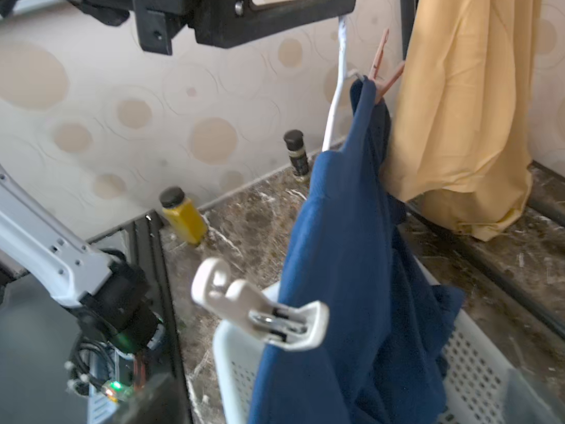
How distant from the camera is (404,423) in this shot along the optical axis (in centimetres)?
30.7

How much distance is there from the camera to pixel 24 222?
1.441 ft

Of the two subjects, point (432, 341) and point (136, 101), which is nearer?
point (432, 341)

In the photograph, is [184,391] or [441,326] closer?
[441,326]

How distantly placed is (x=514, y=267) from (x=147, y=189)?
2.401ft

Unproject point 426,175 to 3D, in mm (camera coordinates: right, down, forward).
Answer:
(124, -29, 278)

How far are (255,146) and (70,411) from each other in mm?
549

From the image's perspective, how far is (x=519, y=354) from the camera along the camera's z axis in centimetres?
41.0

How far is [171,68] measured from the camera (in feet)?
2.281

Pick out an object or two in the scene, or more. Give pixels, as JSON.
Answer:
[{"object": "pink clothespin", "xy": [380, 92]}, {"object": "white clothespin", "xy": [260, 306]}]

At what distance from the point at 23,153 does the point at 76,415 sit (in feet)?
1.394

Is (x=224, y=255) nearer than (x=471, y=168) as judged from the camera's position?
No

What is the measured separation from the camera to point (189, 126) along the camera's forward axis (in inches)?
30.20

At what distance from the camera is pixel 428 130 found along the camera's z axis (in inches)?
10.08

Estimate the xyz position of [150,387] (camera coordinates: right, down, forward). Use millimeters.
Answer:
(-31, 40, 94)

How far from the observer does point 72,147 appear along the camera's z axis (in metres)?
0.717

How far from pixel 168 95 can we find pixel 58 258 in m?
0.373

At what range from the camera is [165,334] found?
59.5 cm
